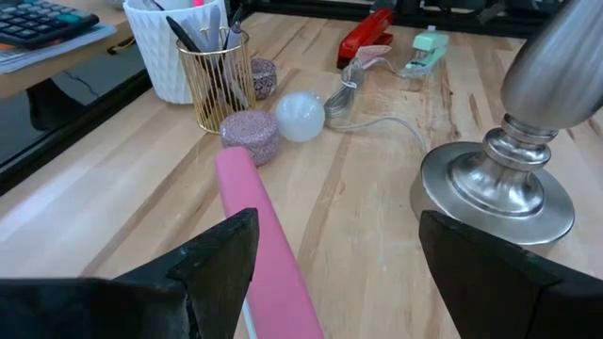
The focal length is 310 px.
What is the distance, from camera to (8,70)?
0.350m

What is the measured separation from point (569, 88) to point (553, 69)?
0.050 feet

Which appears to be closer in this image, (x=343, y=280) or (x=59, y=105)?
(x=343, y=280)

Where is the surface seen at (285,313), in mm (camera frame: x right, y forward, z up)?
(-11, 170, -79)

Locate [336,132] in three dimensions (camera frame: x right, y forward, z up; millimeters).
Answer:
(42, 389, 51)

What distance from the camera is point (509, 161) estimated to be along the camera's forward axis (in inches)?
9.23

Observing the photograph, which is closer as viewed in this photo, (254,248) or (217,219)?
(254,248)

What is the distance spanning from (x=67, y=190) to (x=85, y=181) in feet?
0.059

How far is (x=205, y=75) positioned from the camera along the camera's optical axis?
0.346m

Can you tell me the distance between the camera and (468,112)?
42.5 centimetres

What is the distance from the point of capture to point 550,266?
0.211 feet

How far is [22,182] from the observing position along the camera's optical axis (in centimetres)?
32.0

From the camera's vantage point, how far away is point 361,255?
26.1cm

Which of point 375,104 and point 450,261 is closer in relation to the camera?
point 450,261

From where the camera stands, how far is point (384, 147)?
0.367m

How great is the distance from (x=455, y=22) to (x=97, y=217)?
74.2cm

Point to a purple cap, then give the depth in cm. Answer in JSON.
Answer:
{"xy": [250, 133], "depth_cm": 32.1}

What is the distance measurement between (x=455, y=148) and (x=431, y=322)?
0.172 metres
